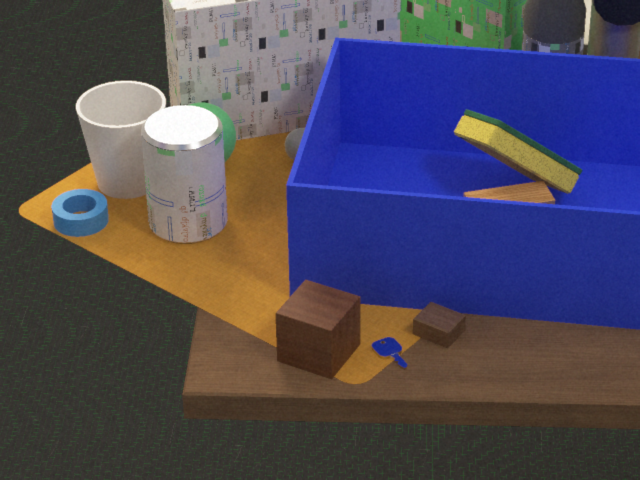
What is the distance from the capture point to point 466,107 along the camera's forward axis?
1.74 m

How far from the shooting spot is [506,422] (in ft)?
4.85

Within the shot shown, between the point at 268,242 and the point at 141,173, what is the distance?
147mm

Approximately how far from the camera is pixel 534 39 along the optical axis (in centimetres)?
172.1

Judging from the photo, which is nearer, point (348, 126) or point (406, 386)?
point (406, 386)

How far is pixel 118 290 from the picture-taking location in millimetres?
3037

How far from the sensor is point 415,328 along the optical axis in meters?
1.53

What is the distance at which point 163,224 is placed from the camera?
164.0 centimetres

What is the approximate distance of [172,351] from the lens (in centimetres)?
290.1

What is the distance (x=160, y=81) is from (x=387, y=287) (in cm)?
211.6

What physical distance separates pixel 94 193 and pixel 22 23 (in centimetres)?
221.0

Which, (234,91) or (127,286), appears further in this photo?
(127,286)

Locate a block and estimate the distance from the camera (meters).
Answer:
(439, 324), 1.517 meters

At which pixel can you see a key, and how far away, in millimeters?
(389, 350), 1514 millimeters

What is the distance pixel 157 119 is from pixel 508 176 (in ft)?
1.16

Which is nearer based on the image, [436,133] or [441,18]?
[436,133]

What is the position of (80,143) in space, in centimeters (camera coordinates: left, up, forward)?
(46.1, 18.6, 342.0)

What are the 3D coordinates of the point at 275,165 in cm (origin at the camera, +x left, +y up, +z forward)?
(4.4, 7.4, 175.7)

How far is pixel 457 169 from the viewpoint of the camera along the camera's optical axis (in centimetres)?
174.1
